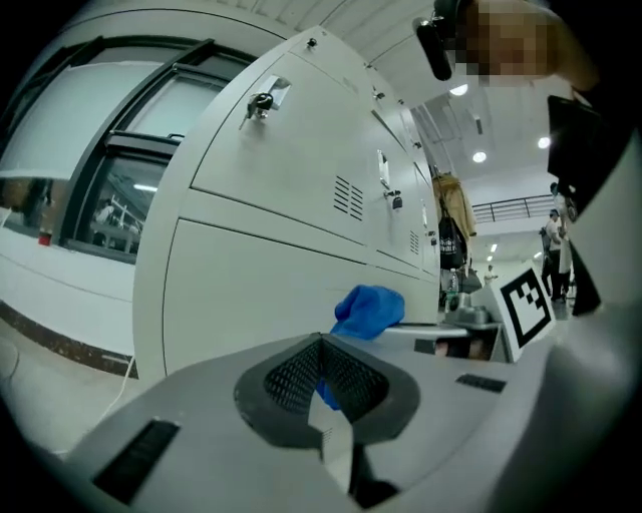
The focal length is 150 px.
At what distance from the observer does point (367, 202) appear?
27.0cm

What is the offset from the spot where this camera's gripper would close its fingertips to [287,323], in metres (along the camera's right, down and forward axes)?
(-0.045, 0.021, 0.054)

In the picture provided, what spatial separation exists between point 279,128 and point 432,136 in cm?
556.0

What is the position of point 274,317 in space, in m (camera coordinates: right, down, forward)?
(-0.050, 0.064, 0.155)

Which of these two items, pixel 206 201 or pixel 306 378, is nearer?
pixel 306 378

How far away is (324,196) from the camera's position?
0.680ft

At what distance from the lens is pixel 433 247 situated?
0.556 metres

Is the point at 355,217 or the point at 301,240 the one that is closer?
the point at 301,240

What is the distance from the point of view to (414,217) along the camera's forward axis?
425mm

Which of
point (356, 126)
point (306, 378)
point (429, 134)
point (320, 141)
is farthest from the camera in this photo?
point (429, 134)

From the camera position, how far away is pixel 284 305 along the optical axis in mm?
163

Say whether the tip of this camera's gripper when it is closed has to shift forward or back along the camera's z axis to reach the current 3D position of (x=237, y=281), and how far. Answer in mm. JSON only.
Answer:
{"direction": "forward", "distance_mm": 26}

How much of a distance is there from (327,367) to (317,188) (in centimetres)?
20.5

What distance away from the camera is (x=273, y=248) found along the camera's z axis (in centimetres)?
15.9

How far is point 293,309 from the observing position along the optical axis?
170mm

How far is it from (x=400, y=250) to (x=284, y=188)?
300mm

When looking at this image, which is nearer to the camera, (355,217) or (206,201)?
(206,201)

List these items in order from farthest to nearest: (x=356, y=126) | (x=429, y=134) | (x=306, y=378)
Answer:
(x=429, y=134) → (x=356, y=126) → (x=306, y=378)

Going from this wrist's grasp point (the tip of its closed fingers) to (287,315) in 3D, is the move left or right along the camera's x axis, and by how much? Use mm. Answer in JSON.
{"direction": "left", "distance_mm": 45}

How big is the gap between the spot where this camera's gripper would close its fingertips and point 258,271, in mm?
91

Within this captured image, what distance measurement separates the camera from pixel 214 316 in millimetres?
120

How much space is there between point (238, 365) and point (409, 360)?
9.0 centimetres

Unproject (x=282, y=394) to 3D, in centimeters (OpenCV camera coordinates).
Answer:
(-1.9, 7.1, 6.1)

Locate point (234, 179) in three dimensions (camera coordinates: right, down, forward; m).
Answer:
(-0.090, -0.082, 0.136)

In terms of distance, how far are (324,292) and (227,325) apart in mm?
121

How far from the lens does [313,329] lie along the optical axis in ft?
0.605

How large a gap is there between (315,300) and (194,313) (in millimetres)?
134
